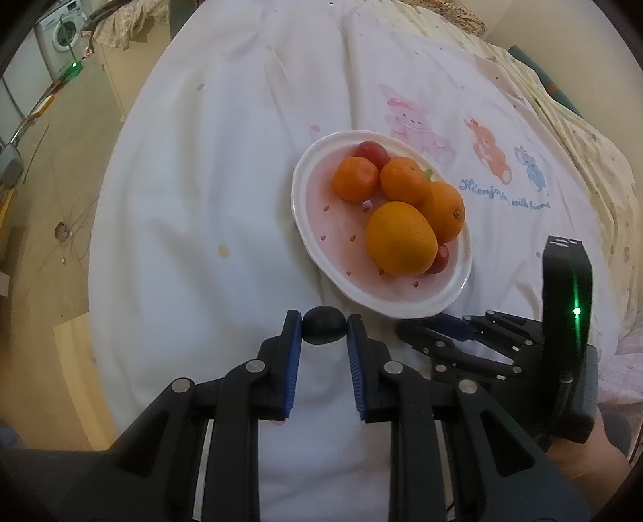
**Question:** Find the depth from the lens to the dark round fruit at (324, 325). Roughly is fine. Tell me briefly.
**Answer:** About 114 mm from the camera.

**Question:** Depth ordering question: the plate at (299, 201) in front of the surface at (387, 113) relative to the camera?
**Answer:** yes

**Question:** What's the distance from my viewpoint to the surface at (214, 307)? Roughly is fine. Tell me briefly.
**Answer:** Roughly 154 mm from the viewpoint.

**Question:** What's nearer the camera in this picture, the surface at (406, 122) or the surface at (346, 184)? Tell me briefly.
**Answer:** Looks like the surface at (346, 184).

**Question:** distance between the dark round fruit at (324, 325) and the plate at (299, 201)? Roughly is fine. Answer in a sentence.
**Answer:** It comes to 113 mm.

